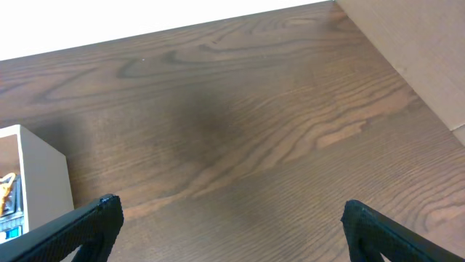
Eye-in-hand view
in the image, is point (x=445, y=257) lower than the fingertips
Yes.

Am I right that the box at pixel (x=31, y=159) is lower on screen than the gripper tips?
No.

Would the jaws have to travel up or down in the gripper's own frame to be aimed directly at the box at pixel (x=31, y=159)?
You'd move down.

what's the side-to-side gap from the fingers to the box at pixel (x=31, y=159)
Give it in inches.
Maybe 8.7 in to the left.

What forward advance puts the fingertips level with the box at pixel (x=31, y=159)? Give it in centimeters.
About 14.8 cm.

